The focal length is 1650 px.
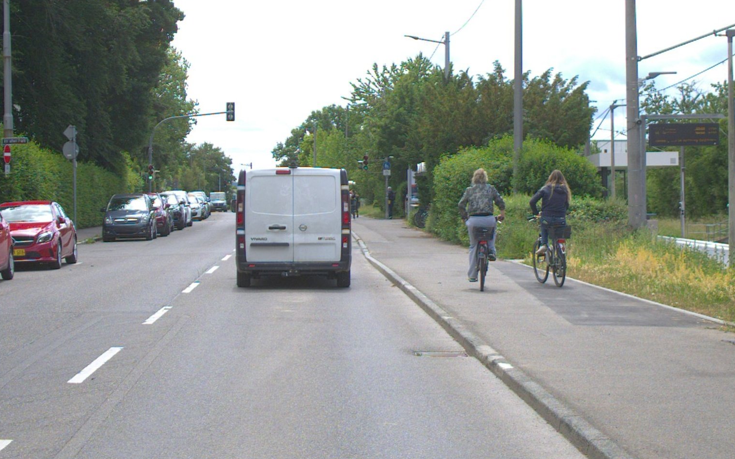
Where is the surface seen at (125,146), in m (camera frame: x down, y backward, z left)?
(-3.97, -78.73, 11.59)

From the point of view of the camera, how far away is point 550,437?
1084 centimetres

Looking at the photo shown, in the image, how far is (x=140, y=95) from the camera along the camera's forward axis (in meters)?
79.2

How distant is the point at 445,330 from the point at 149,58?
5184cm

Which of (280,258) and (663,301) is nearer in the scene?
(663,301)

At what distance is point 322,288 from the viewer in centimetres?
2707

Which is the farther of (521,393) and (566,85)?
(566,85)

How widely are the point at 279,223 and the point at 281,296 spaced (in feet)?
3.72

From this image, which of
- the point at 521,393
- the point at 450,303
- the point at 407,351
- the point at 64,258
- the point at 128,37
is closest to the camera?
the point at 521,393

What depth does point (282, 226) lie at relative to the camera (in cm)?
2538

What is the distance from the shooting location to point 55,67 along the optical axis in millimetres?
66617

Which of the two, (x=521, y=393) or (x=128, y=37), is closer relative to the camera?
(x=521, y=393)

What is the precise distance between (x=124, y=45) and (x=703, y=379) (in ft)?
196

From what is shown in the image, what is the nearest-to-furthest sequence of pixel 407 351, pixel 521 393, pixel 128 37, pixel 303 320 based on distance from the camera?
pixel 521 393
pixel 407 351
pixel 303 320
pixel 128 37

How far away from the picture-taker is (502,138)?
184 ft

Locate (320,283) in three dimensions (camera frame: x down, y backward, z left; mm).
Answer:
(930, -28599, 810)

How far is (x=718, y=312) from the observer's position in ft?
66.2

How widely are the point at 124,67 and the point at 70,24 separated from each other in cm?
363

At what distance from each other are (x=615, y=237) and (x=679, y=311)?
16470 mm

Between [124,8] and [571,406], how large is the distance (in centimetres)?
5747

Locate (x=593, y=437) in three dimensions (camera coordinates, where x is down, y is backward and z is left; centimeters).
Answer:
(126, -1016, -138)

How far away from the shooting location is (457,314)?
66.4ft

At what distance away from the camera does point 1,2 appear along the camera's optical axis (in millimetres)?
63481
